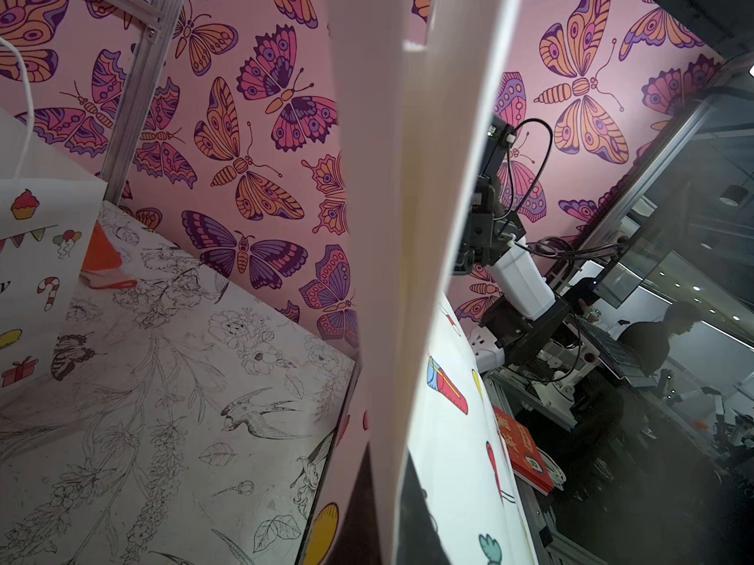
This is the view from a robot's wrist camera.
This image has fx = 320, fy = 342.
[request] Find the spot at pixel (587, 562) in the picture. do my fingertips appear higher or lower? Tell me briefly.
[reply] In the picture, the fingertips appear higher than the spot at pixel (587, 562).
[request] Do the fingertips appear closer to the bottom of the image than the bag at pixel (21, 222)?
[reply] Yes.
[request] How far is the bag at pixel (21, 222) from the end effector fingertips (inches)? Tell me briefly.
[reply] The fingertips are 15.1 inches from the bag.
